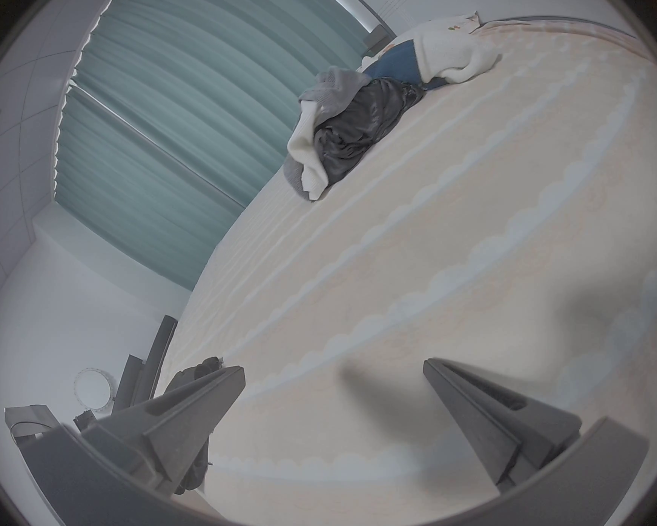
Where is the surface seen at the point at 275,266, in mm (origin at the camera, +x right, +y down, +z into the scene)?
(-79, 6, 288)

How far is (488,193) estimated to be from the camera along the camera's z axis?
0.340ft

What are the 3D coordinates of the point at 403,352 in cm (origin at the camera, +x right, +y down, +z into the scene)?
(4.1, 4.8, 9.6)

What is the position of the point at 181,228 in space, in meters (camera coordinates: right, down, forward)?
(-1.544, -0.376, 1.761)

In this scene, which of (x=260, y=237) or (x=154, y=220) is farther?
(x=154, y=220)

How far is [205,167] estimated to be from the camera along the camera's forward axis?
1.410 metres

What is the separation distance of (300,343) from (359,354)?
0.211 feet

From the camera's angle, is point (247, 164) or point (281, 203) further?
point (247, 164)

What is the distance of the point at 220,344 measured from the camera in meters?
0.302

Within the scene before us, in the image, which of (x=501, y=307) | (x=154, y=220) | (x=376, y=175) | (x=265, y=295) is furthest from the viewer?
(x=154, y=220)

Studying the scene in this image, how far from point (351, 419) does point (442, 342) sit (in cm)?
6.7

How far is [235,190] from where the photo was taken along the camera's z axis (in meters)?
1.600

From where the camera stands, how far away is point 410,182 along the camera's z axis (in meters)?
0.168

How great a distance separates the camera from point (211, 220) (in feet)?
5.787

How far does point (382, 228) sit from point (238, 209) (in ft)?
6.113

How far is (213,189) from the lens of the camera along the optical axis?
5.101ft

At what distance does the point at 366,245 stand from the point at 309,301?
0.244ft

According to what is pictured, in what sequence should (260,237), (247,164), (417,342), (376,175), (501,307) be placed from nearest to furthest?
(501,307)
(417,342)
(376,175)
(260,237)
(247,164)

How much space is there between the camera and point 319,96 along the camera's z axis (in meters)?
0.241

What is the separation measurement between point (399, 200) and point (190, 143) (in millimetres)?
1853

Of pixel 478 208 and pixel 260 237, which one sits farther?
pixel 260 237

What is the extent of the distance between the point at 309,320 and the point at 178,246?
244.0cm

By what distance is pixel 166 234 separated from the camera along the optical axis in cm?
177.2
